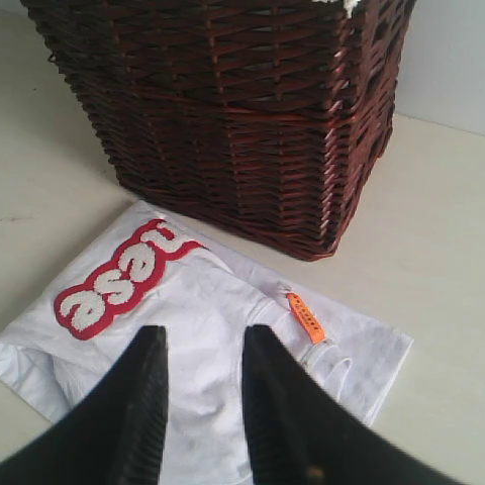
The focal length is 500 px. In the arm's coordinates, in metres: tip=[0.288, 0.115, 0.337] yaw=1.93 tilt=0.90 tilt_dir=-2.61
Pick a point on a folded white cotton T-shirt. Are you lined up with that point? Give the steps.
Folded white cotton T-shirt: pixel (195, 292)
Where the gripper would land if lowered vertically: (278, 473)
Gap right in the picture ≈ -0.072 m
Gap up in the picture ≈ 0.164 m
Picture right, in the arm's axes = (cos(yaw), sin(yaw)) = (cos(1.93), sin(1.93)) = (-0.352, 0.936)
Picture up, in the arm's axes = (-sin(yaw), cos(yaw)) = (-0.936, -0.352)
Move = gap right × picture right + gap up × picture up = -0.072 × (-0.352, 0.936) + 0.164 × (-0.936, -0.352) = (-0.128, -0.125) m
Goal = tip + move = (0.288, 0.115) + (-0.128, -0.125) = (0.160, -0.010) m
Distance to move = √((-0.128)² + (-0.125)²) = 0.179 m
Lined up (within 0.02 m)? 0.179 ≥ 0.02, so no
